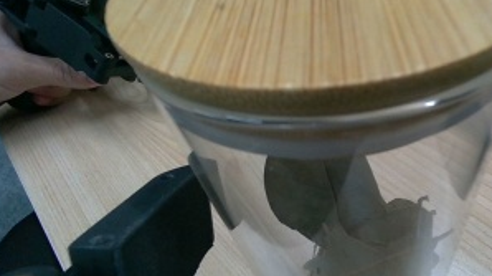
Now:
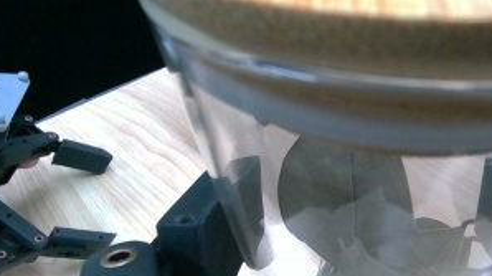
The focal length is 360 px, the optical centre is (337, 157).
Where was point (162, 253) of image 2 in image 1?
on the gripper
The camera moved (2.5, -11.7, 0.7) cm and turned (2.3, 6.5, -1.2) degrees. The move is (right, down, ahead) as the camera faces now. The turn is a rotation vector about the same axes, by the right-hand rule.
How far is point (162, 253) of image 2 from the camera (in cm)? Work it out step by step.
Same point in image 1: it moves with the camera, so can't triangulate
Depth by eye ≈ 7.2 cm
